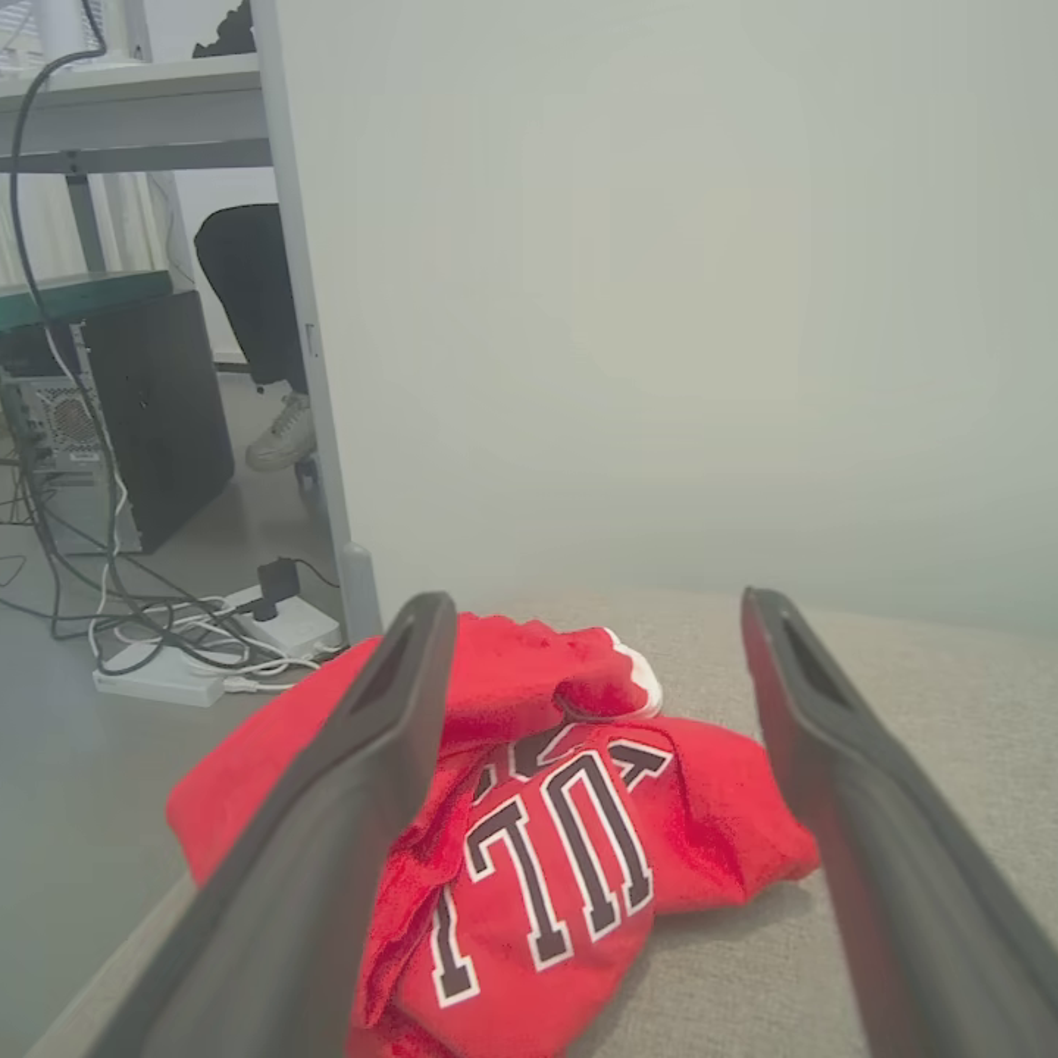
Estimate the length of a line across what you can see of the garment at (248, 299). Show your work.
Real size ≈ 34.7 cm
Edges: (234, 208), (262, 384)
Size in pixels = √((262 - 234)² + (384 - 208)²) = 178 px
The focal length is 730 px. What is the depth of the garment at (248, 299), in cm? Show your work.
Distance from the camera = focal length · real size / size in pixels = 730 · 34.7 / 178 = 142.3 cm
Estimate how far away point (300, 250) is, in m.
0.748
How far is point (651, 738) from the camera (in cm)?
28.8
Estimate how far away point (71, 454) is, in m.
1.324
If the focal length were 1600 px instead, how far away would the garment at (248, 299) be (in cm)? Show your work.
Distance from the camera = focal length · real size / size in pixels = 1600 · 34.7 / 178 = 311.9 cm
